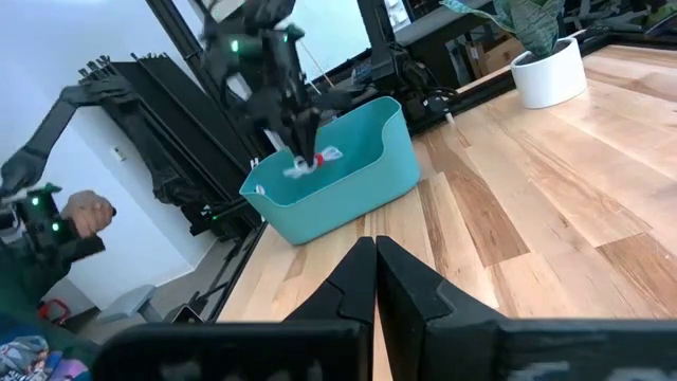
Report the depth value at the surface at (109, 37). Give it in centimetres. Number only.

264.6

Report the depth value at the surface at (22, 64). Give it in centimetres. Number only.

229.4

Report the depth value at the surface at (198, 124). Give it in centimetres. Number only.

288.0

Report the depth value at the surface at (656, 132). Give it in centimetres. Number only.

36.1

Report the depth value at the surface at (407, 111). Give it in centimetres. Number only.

70.8

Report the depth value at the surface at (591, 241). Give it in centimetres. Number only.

28.9

